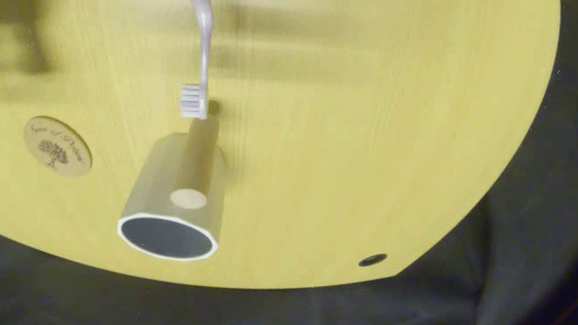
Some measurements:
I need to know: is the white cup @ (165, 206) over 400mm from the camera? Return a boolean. false
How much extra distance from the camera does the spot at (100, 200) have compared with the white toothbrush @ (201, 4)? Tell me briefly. About 192mm.
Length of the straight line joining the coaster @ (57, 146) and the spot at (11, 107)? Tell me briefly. approx 75mm
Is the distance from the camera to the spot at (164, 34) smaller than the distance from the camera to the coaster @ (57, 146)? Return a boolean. true
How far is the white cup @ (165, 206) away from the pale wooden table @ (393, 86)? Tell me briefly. I'd say 212mm.
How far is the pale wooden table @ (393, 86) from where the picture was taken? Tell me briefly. 230mm, roughly.
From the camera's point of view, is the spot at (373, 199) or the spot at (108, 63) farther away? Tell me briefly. I'd go with the spot at (373, 199).
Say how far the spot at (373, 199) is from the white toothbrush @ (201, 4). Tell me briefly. 316mm
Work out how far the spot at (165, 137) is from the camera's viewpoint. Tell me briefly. Estimated at 238mm.
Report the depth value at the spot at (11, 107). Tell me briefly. That's 190mm.
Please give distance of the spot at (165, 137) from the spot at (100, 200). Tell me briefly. I'd say 171mm.
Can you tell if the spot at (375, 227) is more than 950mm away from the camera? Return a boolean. false
